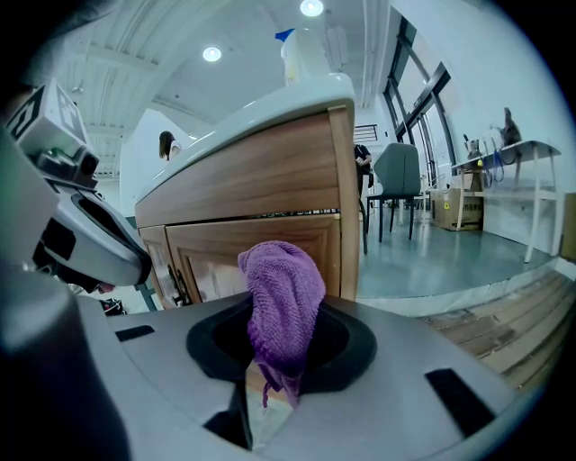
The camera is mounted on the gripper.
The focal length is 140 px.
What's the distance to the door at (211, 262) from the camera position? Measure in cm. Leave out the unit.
16.2
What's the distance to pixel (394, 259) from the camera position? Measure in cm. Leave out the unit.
71.4
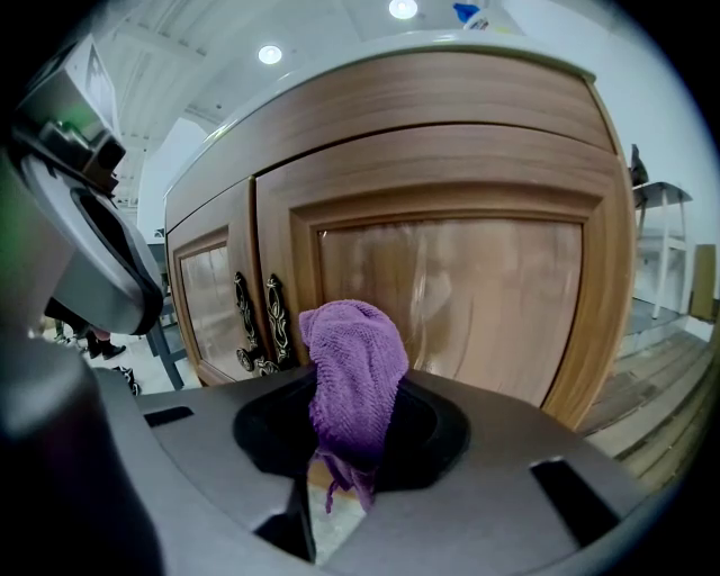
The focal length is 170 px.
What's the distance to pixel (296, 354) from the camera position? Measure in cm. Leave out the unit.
12.5
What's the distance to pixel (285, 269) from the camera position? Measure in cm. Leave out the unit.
11.4
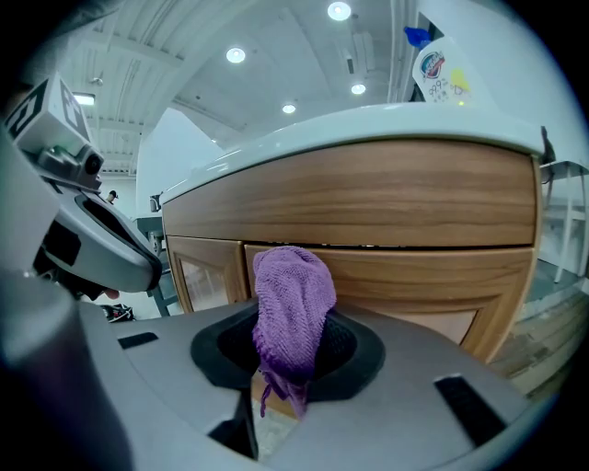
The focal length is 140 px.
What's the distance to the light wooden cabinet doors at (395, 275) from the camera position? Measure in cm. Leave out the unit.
7.9
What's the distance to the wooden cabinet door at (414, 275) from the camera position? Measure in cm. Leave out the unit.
7.3
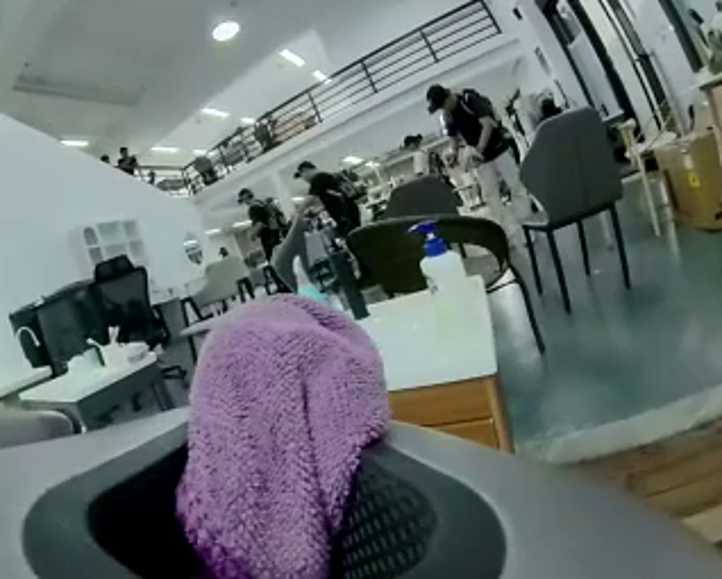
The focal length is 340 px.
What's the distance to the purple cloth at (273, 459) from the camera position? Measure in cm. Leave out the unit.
6.9
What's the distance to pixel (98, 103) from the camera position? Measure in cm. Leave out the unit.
437.6
